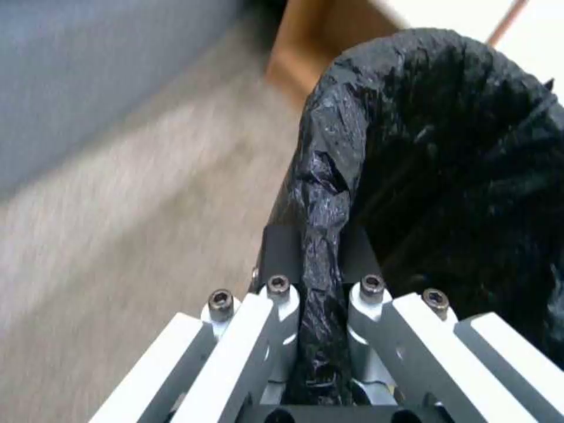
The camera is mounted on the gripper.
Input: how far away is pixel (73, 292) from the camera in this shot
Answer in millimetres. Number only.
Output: 381
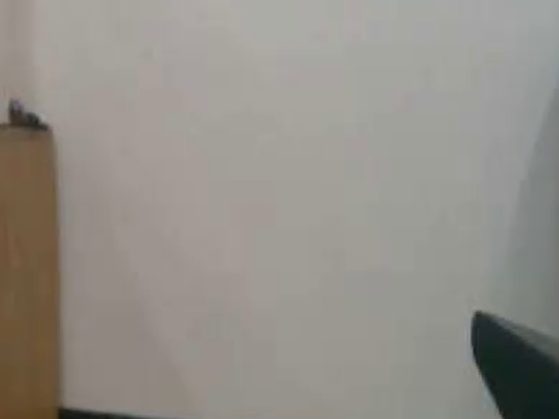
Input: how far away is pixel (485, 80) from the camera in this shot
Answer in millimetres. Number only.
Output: 1156
